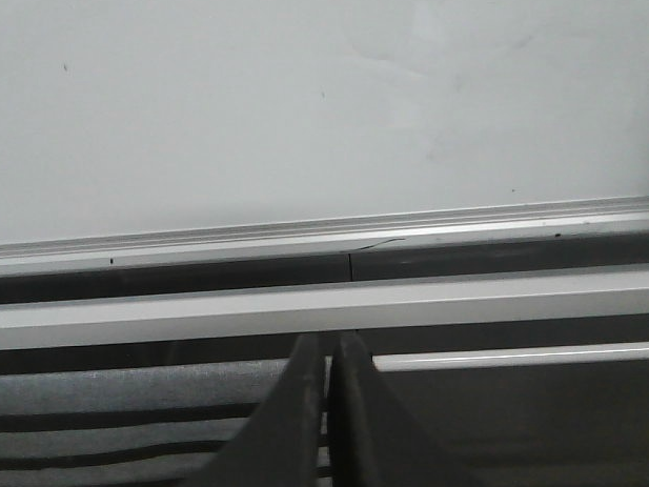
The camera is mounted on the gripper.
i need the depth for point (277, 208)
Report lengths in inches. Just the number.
9.9
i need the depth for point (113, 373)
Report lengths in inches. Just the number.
12.9
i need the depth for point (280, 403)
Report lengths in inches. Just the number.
3.3
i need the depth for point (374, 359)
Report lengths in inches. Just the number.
12.7
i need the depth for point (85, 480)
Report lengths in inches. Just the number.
15.4
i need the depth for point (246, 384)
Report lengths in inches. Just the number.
13.0
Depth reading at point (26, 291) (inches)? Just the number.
11.5
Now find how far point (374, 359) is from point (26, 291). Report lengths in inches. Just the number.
8.0
